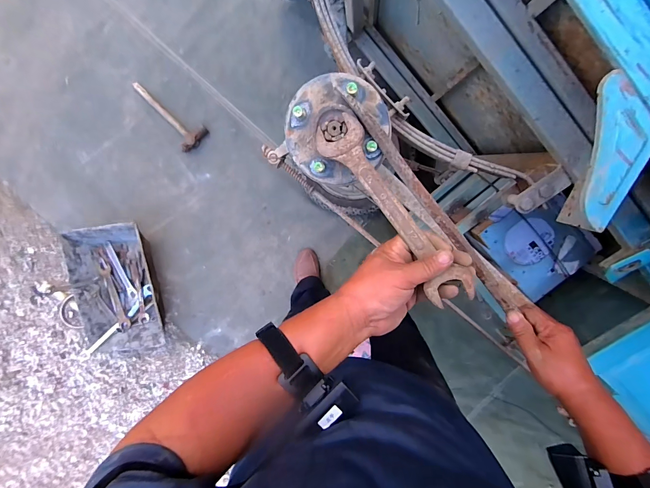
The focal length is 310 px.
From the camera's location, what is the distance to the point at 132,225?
1.163 m

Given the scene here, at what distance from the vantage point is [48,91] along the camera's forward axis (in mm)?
1163

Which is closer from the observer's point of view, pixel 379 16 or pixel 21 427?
pixel 379 16

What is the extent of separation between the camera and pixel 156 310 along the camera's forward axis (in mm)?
1232

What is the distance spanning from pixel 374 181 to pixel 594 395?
0.346 metres

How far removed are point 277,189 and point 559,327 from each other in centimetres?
101.5

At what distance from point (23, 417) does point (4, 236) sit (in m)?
0.806

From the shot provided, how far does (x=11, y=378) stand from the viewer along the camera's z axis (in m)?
1.416

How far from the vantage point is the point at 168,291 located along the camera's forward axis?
1.286m

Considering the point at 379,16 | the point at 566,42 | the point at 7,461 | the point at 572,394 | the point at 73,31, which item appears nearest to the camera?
the point at 572,394

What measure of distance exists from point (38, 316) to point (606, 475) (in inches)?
71.04

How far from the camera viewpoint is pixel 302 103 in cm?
40.0

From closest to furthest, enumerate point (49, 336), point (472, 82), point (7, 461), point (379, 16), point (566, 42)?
point (566, 42)
point (472, 82)
point (379, 16)
point (49, 336)
point (7, 461)

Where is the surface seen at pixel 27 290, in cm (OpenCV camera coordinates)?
(-121.7, 19.0, 134.5)

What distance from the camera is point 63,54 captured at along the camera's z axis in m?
1.135

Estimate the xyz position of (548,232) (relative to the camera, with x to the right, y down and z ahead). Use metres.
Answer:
(0.506, -0.026, 0.680)

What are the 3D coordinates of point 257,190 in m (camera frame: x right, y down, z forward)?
(-0.257, -0.208, 1.215)

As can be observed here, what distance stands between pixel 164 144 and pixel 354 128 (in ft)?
3.519

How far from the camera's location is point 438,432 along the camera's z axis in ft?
1.004

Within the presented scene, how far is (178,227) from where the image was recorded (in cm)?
125.3

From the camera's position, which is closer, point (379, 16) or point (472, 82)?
point (472, 82)

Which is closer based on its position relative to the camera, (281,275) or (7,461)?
(281,275)

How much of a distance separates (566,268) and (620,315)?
13.6 cm
